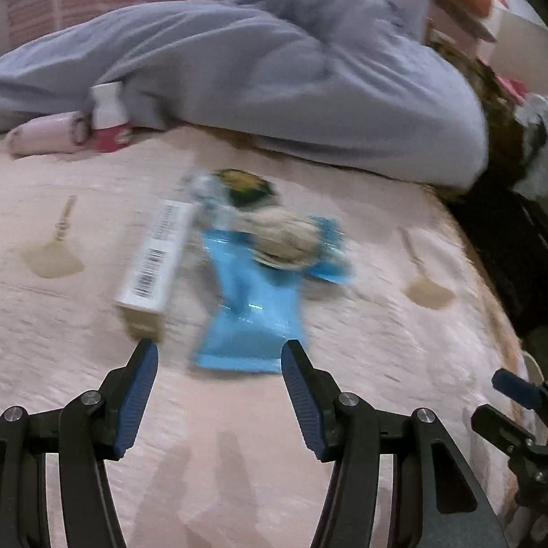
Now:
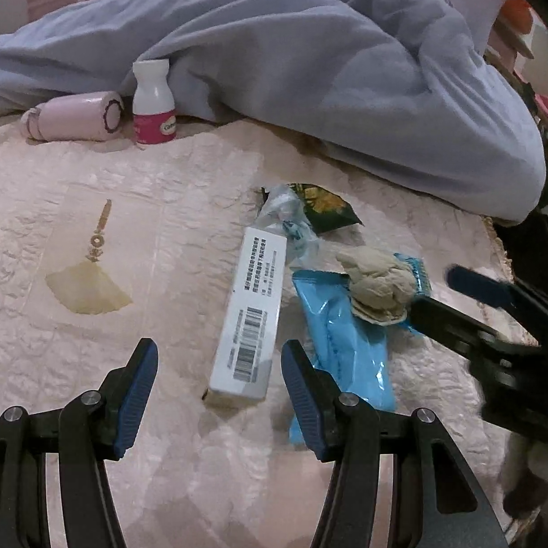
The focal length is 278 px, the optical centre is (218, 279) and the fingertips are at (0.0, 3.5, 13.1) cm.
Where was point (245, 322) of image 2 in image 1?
[148, 259]
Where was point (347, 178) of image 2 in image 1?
[277, 164]
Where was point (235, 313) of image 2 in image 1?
[143, 255]
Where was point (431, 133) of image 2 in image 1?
[338, 110]
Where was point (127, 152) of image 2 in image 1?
[90, 159]
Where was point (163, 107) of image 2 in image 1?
[117, 121]
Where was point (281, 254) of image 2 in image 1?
[187, 215]
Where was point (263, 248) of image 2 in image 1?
[174, 212]
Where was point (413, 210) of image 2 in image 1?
[338, 184]
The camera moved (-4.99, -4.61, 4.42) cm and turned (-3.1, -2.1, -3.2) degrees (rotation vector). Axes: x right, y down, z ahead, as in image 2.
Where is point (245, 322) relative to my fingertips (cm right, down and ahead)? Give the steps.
Match in image 1: (148, 259)
Lens distortion: small
With the camera's turn undone = (148, 259) rotated by (3.1, 2.1, 3.2) degrees = (160, 240)
Parallax in x = 160 - 245 = -85 px
Pixels from centre = 160 - 218 = -58 px
Depth = (focal length * move right - pixels from centre * move ahead) / parallax = (278 * (-4.99) - (-58) * 4.42) / (-85) = (-1387.22 - (-256.36)) / (-85) = -1130.86 / (-85) = 13.3 cm
Right of the camera = (x - centre x) * depth / focal length = (245 - 218) * 13.3 / 278 = 1.3 cm
Down from the camera = (y - centre y) * depth / focal length = (322 - 279) * 13.3 / 278 = 2.1 cm
Offset = (right, down, depth) - fingertips = (1.3, 2.1, 13.3) - (0.0, 3.5, 13.1) = (1.3, -1.4, 0.2) cm
Between the fingers? maybe
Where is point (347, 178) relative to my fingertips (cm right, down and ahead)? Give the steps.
Match in image 1: (277, 164)
Lens distortion: too large to triangulate
Depth by eye ~ 26.4 cm
Right of the camera ~ 14.0 cm
Down from the camera ~ -11.0 cm
Offset = (right, down, depth) - fingertips = (14.0, -11.0, 26.4) - (0.0, 3.5, 13.1) = (14.0, -14.5, 13.3) cm
Between the fingers? no
